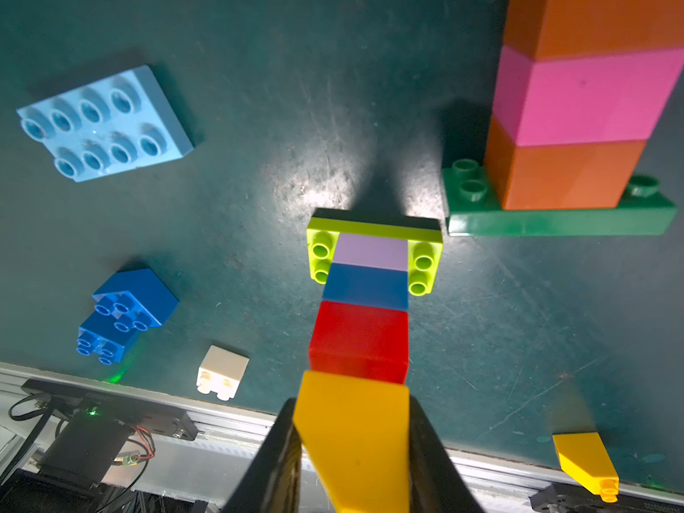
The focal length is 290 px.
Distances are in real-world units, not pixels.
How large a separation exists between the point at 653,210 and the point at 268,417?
32.0 cm

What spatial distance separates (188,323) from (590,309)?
0.823ft

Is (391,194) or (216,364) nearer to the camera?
(391,194)

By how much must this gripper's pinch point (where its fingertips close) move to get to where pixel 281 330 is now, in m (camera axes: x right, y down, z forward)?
(-0.043, -0.001, 0.105)

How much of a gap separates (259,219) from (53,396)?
1.250ft

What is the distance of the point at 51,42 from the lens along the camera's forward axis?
0.354 ft

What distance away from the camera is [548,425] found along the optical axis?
0.732 feet

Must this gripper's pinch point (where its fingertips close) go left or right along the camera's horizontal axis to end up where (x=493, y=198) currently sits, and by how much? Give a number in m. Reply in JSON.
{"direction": "right", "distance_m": 0.047}

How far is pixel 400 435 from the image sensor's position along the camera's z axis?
75mm

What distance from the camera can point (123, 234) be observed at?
16.6cm

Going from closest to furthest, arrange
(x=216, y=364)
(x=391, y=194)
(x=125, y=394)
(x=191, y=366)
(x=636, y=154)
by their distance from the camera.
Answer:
(x=636, y=154) < (x=391, y=194) < (x=216, y=364) < (x=191, y=366) < (x=125, y=394)

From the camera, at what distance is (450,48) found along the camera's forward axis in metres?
0.090

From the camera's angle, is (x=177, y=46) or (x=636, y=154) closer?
(x=636, y=154)

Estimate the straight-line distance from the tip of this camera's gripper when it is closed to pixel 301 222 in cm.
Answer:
8.2

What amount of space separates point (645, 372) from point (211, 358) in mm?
286

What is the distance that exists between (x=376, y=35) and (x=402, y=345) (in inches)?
3.57

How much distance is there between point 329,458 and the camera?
73 millimetres

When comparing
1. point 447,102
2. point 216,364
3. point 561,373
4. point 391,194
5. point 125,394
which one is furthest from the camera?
point 125,394

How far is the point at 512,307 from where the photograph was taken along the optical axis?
15.4cm

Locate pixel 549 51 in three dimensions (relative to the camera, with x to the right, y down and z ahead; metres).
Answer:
(0.045, -0.042, 0.062)

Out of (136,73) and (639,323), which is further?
(639,323)

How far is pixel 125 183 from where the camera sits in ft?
0.471

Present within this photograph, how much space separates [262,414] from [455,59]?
318 mm

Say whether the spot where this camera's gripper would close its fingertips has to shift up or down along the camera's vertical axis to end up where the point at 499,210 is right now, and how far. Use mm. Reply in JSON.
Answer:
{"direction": "up", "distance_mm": 62}

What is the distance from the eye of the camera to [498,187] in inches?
3.55

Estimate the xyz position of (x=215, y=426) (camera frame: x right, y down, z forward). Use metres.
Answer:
(-0.148, 0.185, 0.340)

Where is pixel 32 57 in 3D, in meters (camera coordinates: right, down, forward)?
(-0.122, -0.073, 0.112)
